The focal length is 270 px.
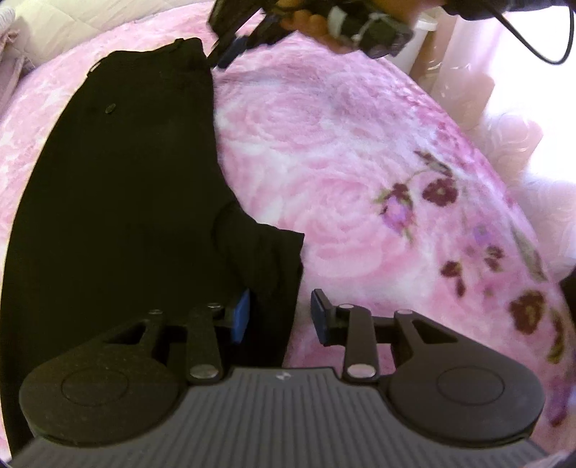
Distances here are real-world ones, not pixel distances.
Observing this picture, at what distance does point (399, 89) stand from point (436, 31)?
602 millimetres

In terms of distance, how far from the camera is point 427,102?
294 millimetres

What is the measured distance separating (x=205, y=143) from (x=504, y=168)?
2.838 feet

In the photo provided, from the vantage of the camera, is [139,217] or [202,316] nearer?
[202,316]

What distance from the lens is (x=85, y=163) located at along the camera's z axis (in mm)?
194

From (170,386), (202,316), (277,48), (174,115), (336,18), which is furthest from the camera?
(277,48)

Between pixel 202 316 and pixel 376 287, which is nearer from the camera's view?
pixel 202 316

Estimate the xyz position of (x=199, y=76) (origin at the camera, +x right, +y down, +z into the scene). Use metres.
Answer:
(-0.097, -0.180, 0.261)

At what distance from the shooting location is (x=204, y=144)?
0.690 feet

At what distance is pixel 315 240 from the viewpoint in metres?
0.184

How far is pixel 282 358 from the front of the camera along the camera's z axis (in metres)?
0.139

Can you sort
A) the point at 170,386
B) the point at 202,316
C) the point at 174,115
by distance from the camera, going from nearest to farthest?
the point at 170,386, the point at 202,316, the point at 174,115

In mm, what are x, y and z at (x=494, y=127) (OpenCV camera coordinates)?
(642, -323, 583)

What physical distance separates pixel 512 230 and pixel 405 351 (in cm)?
23.2

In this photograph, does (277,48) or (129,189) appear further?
(277,48)

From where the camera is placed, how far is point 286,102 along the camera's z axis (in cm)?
26.8

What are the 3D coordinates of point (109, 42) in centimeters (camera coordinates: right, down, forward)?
(-44.2, -48.1, 43.9)

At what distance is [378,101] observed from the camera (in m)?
0.281

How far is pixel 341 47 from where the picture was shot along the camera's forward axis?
18.2 cm

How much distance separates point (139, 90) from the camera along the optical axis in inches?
9.49

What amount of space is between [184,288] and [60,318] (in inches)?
4.08

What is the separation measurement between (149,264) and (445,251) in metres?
0.216

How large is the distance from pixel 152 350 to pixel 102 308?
112mm
